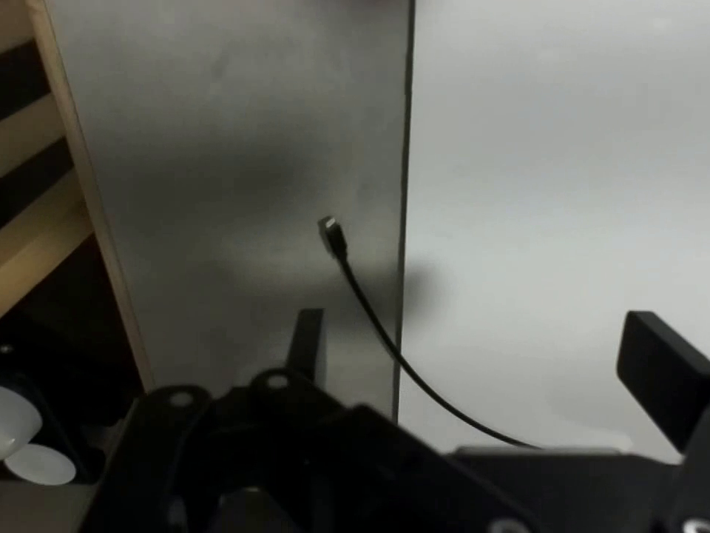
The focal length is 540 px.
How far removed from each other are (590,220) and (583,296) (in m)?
0.049

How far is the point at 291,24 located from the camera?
21.9 centimetres

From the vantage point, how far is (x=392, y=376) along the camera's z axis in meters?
0.343

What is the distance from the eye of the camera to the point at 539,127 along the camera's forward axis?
23.3 cm

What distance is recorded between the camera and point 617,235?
0.857 feet

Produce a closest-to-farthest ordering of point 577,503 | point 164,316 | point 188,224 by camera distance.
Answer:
point 577,503, point 188,224, point 164,316

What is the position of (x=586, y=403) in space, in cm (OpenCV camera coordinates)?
(14.8, 8.8, 34.1)

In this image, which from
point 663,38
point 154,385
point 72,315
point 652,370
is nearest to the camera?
point 652,370

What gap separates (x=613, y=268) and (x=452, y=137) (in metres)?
0.113

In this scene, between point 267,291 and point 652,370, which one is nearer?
point 652,370

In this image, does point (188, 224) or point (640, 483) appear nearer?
point (640, 483)

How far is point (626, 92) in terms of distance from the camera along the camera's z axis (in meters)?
0.221

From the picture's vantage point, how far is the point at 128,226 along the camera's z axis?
290 mm

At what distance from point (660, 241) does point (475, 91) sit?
122 millimetres

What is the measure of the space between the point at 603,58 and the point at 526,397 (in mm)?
211

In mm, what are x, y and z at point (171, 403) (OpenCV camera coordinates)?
(-35, 26, 105)

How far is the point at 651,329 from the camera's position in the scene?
14.0 cm

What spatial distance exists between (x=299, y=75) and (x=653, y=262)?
0.195 meters

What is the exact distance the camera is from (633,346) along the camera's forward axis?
15.0cm

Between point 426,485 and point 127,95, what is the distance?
22.7 cm

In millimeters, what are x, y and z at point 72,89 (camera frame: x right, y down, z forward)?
(-125, -78, 246)

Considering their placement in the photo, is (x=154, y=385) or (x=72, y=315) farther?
(x=72, y=315)

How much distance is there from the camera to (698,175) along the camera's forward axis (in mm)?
239
